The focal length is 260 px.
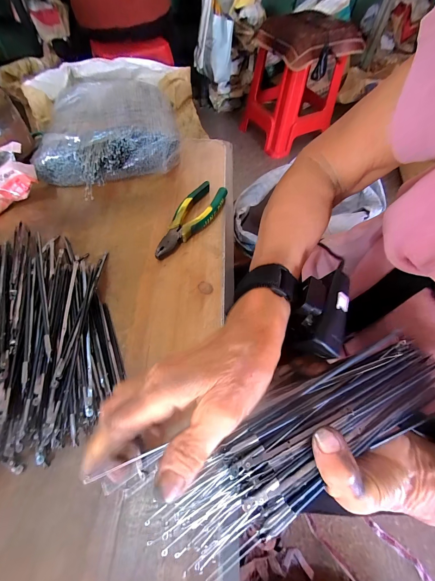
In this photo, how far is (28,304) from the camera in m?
0.269

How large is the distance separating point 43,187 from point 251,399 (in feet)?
1.564

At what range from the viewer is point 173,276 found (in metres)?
0.343

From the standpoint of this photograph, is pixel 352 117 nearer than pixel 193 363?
No

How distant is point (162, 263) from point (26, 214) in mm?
247

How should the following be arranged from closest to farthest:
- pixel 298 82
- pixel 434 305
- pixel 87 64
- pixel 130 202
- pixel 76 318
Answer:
pixel 434 305
pixel 76 318
pixel 130 202
pixel 87 64
pixel 298 82

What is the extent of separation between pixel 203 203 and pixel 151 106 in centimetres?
18.5

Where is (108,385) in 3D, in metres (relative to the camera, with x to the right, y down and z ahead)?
(-0.111, 0.097, 0.255)

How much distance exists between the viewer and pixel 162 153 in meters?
0.413

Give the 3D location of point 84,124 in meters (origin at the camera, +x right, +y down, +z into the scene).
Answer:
(-0.209, -0.258, 0.399)

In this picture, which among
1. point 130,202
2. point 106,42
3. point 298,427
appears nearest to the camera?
point 298,427

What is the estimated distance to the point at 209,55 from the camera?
5.264 feet

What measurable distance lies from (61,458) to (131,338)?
128mm

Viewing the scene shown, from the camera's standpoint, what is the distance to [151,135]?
1.269 feet

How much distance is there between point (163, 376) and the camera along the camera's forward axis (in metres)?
0.157

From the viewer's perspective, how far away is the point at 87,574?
0.195 metres

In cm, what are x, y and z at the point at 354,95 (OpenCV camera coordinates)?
(86.5, -122.9, 171.3)

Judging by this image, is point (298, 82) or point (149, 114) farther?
point (298, 82)

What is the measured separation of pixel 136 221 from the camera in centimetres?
39.1

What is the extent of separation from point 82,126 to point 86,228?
0.163 meters

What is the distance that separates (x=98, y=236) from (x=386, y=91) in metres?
0.364

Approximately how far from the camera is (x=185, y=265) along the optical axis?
13.81 inches

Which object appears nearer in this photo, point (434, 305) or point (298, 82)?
point (434, 305)
